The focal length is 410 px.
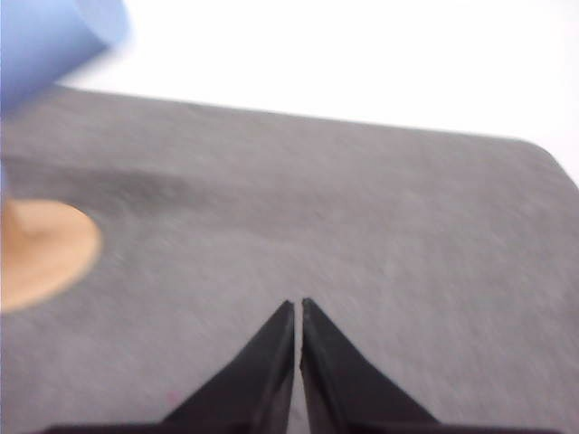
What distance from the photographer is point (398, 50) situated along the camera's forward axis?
2.099ft

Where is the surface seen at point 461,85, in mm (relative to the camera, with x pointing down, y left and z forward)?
(-210, -265, 662)

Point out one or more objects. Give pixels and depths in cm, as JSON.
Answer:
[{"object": "blurred cup", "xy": [50, 36], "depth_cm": 23.8}]

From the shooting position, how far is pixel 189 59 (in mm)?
677

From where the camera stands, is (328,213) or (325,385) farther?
(328,213)

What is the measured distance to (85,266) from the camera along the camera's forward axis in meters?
0.390

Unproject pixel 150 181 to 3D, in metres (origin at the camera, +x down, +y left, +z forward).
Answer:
(-0.043, 0.184, 0.515)

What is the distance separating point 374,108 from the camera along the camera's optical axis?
69.9 centimetres

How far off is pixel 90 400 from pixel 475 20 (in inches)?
26.21

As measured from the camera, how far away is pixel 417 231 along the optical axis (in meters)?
0.485

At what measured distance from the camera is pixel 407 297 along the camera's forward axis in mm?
400

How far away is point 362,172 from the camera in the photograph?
0.582 metres

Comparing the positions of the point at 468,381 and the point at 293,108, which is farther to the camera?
the point at 293,108

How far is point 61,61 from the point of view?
0.250 m

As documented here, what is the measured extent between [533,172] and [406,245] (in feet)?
1.003

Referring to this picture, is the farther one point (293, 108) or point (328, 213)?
point (293, 108)

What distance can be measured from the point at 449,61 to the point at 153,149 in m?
0.468

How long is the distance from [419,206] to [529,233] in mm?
133
